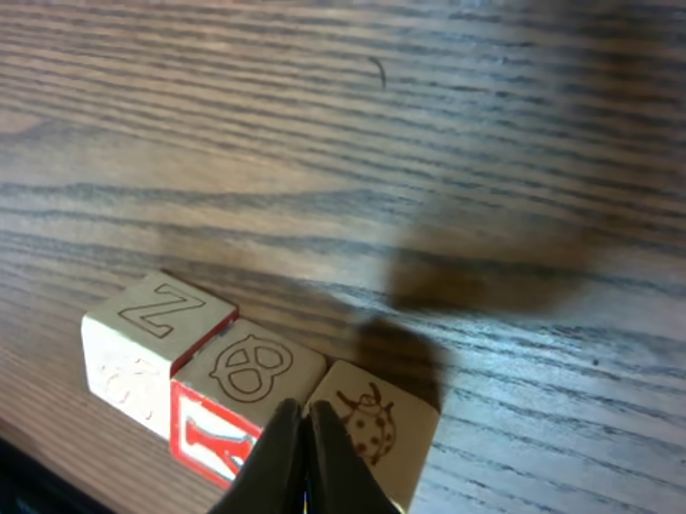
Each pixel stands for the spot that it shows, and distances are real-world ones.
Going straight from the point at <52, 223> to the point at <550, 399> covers 16.1 cm.
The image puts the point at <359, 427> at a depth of 10.7 cm.
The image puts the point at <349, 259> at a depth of 11.1 cm.
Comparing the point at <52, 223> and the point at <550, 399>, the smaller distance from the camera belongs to the point at <550, 399>.
